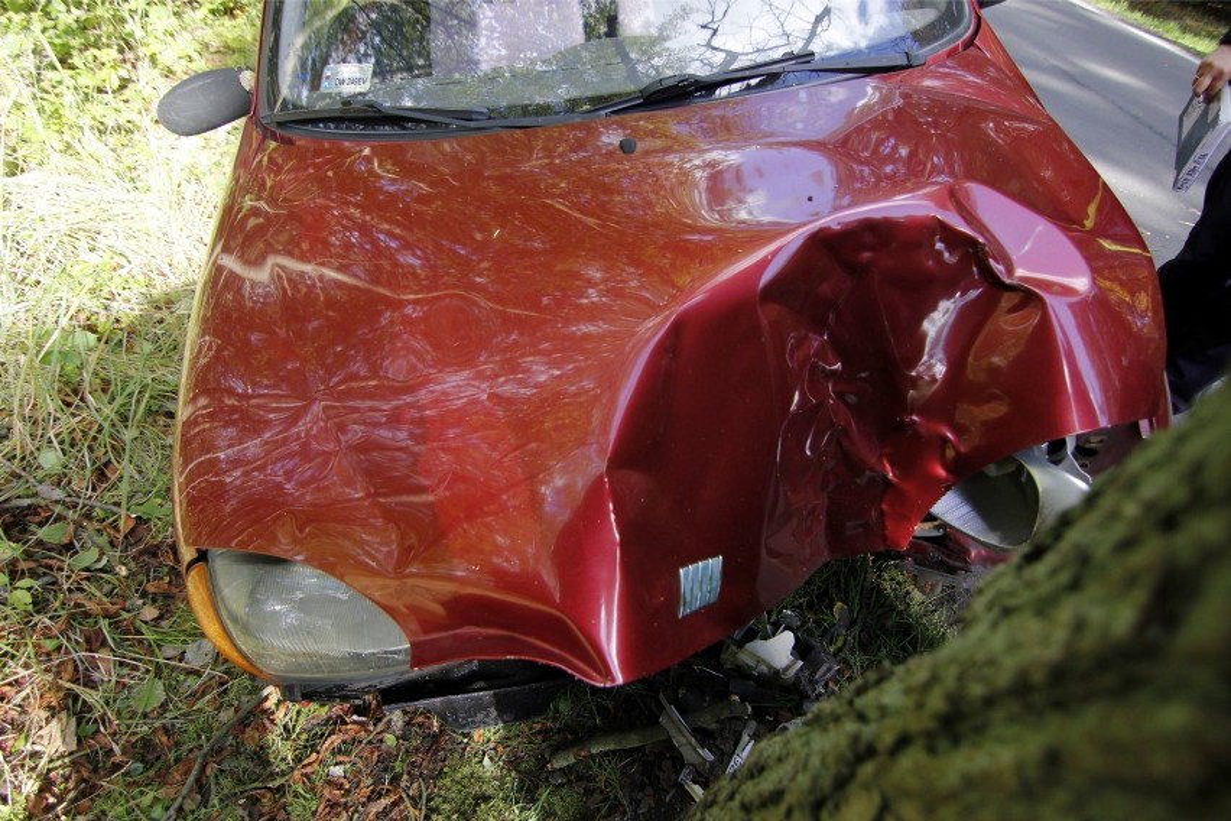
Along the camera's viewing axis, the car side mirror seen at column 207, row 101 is 163 centimeters out.
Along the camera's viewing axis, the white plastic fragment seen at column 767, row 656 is 133 centimeters out.
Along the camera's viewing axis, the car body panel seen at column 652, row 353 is 107 centimeters out.
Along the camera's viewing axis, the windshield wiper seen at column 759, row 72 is 138 centimeters out.
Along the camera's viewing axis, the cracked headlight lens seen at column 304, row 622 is 108 centimeters out.
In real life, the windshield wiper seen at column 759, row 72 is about 51 centimeters long.
